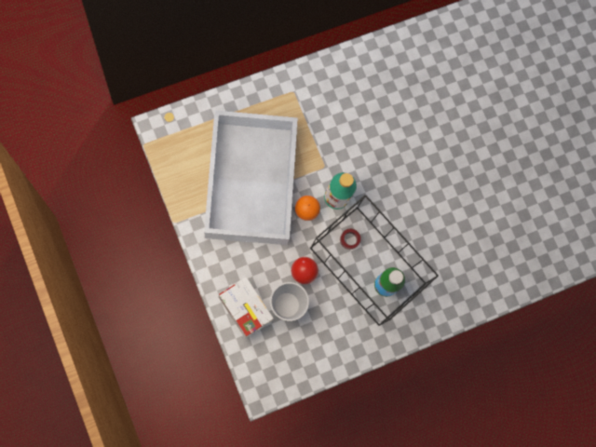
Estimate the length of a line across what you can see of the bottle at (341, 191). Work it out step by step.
Real size: about 5.9 cm
Edges: (328, 185), (351, 196)
Apparent size = sqrt((351 - 328)^2 + (196 - 185)^2) = 25 px
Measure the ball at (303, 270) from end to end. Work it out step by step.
Real size: about 6.4 cm
Edges: (294, 280), (314, 260)
Apparent size = sqrt((314 - 294)^2 + (280 - 260)^2) = 28 px
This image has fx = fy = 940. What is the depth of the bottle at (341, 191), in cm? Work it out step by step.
Depth = focal length * real size / apparent size = 940 * 5.9 / 25 = 221.8 cm
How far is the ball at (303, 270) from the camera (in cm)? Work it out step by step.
Depth = focal length * real size / apparent size = 940 * 6.4 / 28 = 214.9 cm
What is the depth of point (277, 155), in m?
2.319
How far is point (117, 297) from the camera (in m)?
2.898
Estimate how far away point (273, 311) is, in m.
2.165
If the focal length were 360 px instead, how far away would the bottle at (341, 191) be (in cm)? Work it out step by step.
Depth = focal length * real size / apparent size = 360 * 5.9 / 25 = 85.0 cm
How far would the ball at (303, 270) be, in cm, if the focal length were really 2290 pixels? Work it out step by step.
Depth = focal length * real size / apparent size = 2290 * 6.4 / 28 = 523.4 cm
